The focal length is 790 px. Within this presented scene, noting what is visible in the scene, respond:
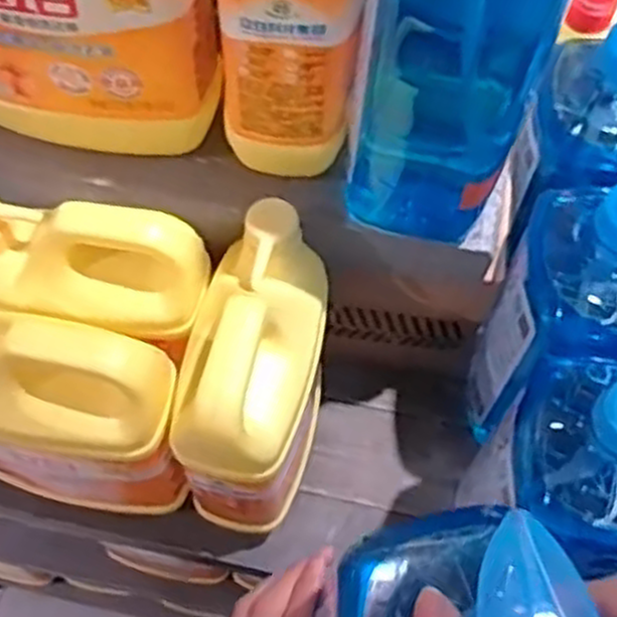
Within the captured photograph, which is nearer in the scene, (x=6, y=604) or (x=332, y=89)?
(x=332, y=89)

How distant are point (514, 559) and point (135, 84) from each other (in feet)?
1.033

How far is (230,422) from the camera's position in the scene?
0.390 metres

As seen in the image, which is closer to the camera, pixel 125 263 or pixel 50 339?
pixel 50 339

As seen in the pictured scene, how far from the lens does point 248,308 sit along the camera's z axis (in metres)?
0.405

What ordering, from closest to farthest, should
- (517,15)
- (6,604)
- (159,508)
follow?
(517,15) < (159,508) < (6,604)

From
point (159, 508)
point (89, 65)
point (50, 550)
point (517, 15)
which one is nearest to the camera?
point (517, 15)

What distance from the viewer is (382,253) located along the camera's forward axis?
1.607 ft

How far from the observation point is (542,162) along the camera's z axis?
0.525 m

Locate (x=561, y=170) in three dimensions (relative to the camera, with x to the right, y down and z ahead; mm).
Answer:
(163, -88, 523)

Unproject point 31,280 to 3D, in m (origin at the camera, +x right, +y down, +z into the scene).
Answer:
(-0.162, -0.016, 0.456)

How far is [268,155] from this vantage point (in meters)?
0.455

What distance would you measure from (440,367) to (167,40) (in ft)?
1.127

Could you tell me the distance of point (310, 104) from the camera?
411 millimetres

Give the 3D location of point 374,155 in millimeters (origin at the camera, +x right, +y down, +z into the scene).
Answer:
(37, -85, 446)

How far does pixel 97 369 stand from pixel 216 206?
135 millimetres

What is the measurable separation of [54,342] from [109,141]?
150mm

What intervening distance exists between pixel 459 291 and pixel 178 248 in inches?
7.33

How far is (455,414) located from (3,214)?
370 millimetres

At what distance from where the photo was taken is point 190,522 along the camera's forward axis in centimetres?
56.8

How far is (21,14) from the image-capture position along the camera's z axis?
1.275 feet

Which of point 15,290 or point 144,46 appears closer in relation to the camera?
point 144,46

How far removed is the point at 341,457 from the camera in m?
0.606
